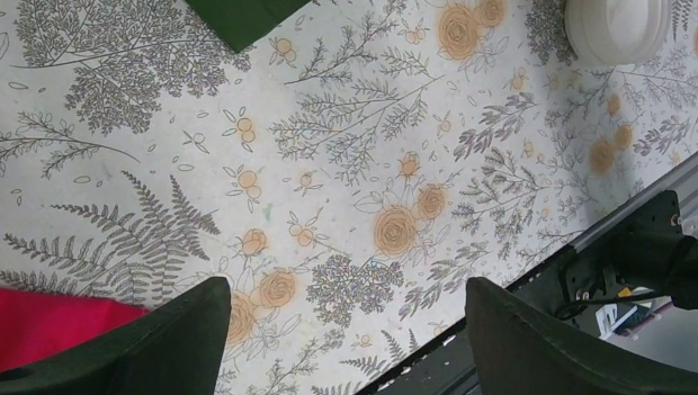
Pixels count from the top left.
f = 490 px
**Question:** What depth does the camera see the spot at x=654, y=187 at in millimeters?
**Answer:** 550 millimetres

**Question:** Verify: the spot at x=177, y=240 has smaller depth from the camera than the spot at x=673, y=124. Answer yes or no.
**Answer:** yes

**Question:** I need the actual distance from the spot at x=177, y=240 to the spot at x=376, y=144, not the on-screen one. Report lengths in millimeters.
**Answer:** 162 millimetres

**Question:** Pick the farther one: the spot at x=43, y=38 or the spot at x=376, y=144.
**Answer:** the spot at x=376, y=144

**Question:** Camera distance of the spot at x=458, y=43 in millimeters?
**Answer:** 404 millimetres

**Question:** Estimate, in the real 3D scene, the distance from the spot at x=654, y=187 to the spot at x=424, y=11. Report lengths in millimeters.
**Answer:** 362 millimetres

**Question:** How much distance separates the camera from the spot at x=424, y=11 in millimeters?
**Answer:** 386 millimetres

